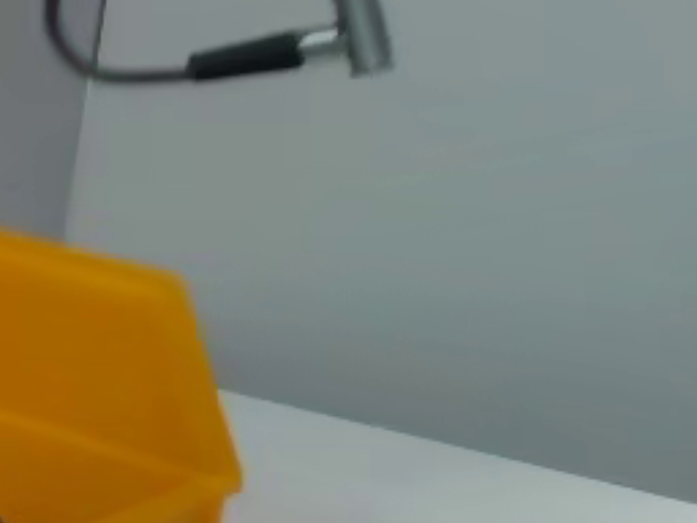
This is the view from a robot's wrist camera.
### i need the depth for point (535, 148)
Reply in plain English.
Point (535, 148) has a depth from the camera of 912 millimeters.

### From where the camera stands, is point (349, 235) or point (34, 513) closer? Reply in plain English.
From the camera's viewpoint, the closer of point (349, 235) and point (34, 513) is point (34, 513).

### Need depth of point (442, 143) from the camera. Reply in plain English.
Point (442, 143) sits 913 millimeters from the camera.

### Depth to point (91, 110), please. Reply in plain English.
Seen from the camera, point (91, 110) lies at a depth of 923 millimeters.

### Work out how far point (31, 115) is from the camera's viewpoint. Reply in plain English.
By my estimate, point (31, 115) is 869 millimeters from the camera.

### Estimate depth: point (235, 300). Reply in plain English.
The z-distance from the camera to point (235, 300) is 930 millimeters.

